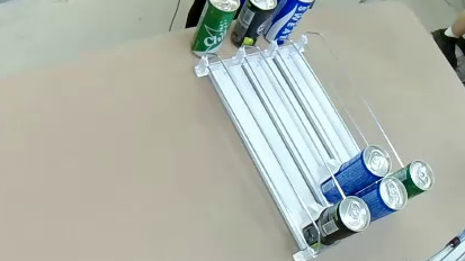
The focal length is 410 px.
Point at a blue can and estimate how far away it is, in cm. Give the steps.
Pixel: (385, 198)
Edge pixels: (376, 183), (392, 211)
Span in the image = √((392 − 376)² + (211 − 183)²) = 32 px
Physical span ≈ 4.8 cm
Depth = focal length × physical span ÷ span in the image = 410 × 4.8 ÷ 32 = 61.5 cm
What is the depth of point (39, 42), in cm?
154.8
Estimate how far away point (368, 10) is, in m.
0.965
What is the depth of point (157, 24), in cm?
181.6
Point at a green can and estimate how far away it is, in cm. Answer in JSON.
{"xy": [222, 5], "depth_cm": 60.9}
